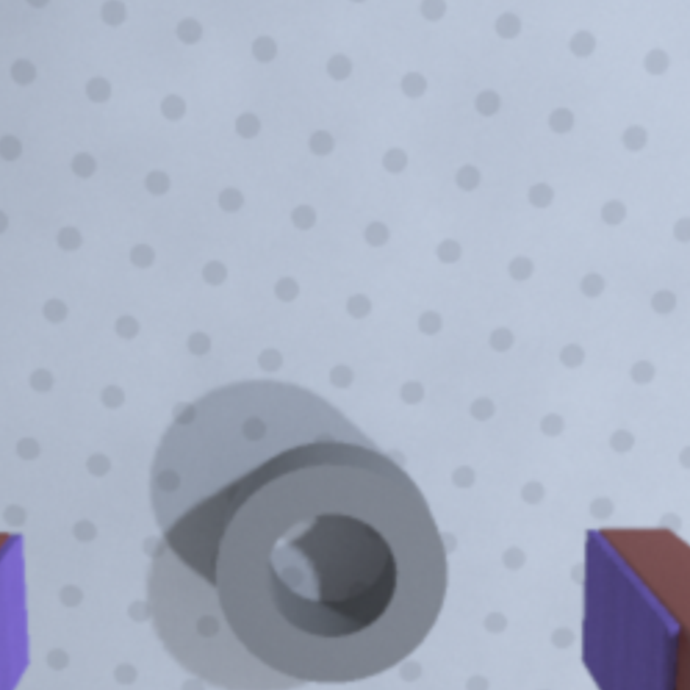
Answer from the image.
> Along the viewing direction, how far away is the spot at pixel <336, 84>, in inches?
Around 9.0 in.
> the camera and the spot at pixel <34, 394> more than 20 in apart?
no
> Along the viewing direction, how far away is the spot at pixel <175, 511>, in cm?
It's 24.6 cm away.
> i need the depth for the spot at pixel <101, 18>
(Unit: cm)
22.2 cm.
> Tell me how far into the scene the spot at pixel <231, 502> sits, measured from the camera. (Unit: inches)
The depth is 9.6 in.
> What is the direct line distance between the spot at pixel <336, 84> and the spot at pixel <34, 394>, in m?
About 0.110 m.
